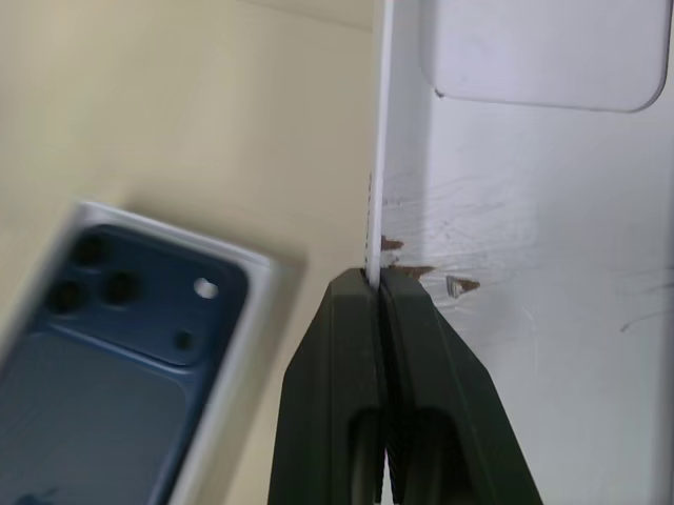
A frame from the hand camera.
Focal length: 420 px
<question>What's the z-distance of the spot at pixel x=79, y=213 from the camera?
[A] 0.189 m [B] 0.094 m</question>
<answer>A</answer>
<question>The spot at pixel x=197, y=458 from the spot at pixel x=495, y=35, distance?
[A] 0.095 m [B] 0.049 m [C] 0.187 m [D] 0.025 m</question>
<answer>C</answer>
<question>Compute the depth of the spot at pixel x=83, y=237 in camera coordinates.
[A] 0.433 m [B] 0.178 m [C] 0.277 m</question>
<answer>B</answer>
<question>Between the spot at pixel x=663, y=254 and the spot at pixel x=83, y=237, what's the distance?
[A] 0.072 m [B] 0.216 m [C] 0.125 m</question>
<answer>B</answer>
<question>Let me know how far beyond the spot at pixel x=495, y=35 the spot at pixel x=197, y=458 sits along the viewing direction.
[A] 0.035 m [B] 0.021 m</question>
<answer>B</answer>
